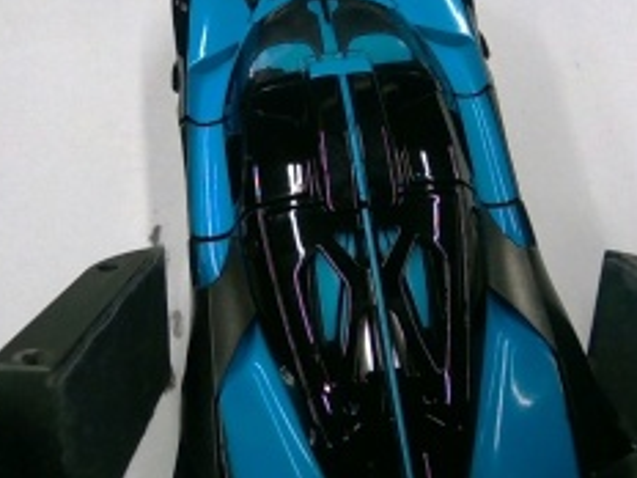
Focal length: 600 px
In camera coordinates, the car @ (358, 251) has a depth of 8.8 centimeters.
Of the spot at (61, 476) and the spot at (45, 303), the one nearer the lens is the spot at (61, 476).
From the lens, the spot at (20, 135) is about 14.8 centimeters away.
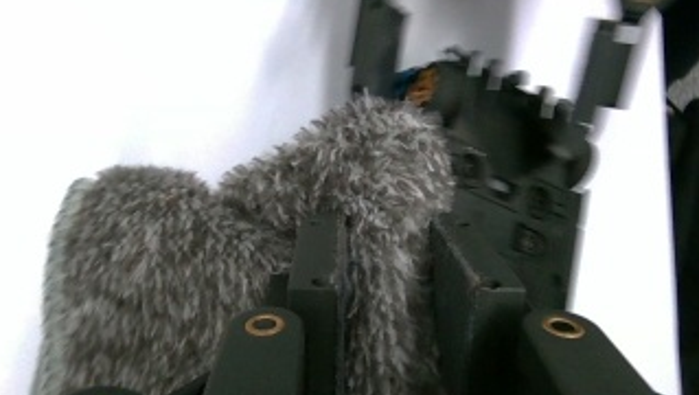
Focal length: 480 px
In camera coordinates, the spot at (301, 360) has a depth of 6.0 centimeters.
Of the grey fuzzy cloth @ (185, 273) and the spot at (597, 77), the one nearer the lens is the grey fuzzy cloth @ (185, 273).
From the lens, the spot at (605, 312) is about 17.7 centimeters away.
